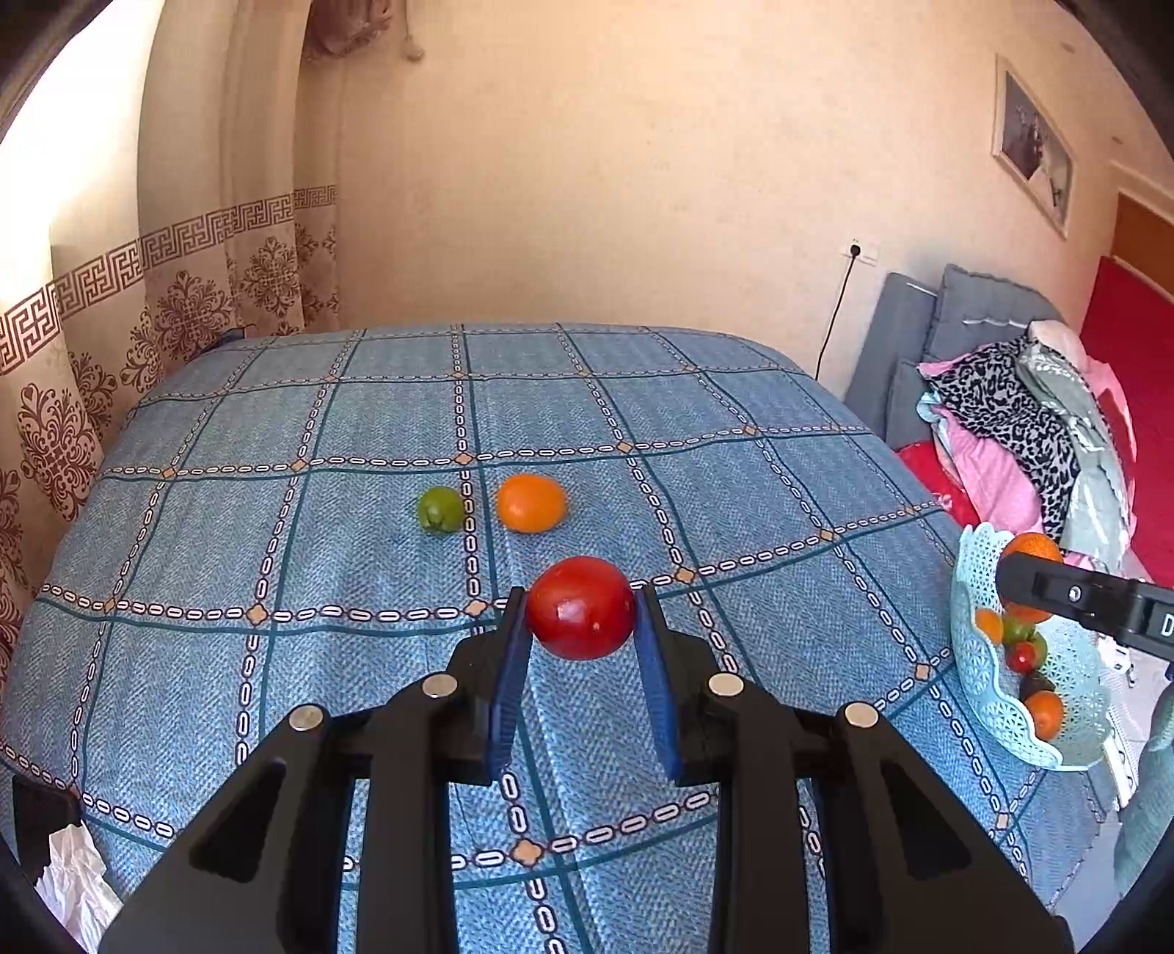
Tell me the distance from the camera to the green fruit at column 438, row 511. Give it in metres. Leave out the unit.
0.253
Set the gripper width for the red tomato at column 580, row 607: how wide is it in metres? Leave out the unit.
0.028
